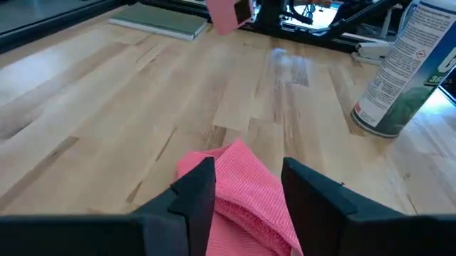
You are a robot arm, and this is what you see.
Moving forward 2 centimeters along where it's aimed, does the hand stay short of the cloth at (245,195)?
yes

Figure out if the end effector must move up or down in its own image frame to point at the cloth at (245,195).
Down, as the camera sees it.

